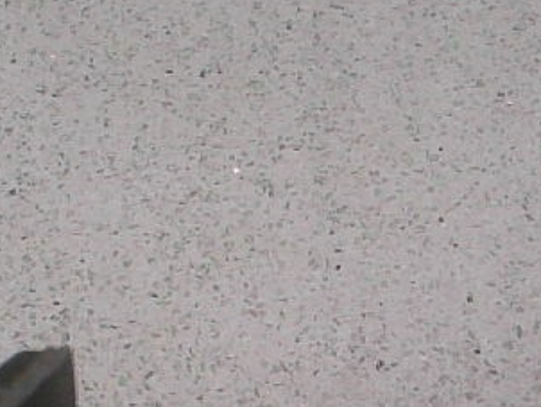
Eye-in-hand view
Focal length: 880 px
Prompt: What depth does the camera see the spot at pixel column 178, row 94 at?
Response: ~14.1in

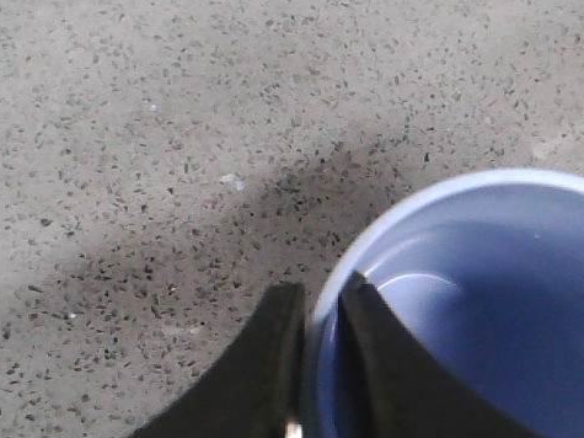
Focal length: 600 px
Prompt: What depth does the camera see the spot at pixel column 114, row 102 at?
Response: ~8.4in

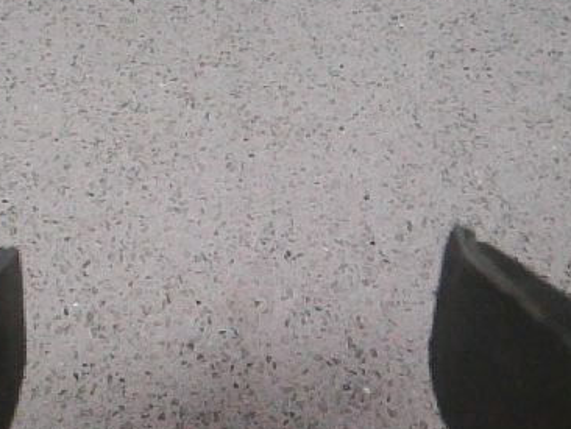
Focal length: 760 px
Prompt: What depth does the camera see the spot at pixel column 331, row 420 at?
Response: ~11.0in

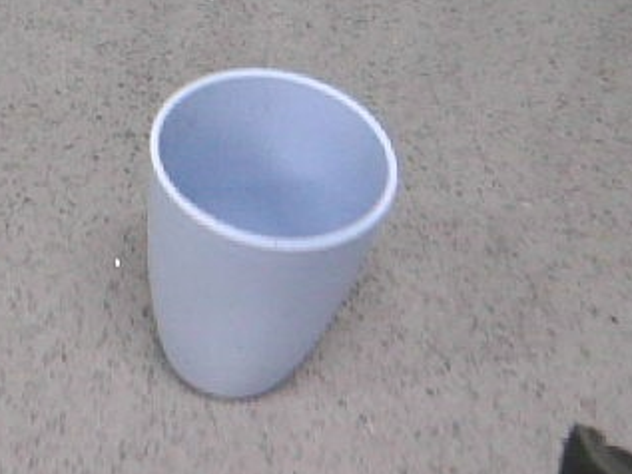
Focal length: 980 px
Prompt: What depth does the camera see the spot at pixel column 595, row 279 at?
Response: ~17.5in

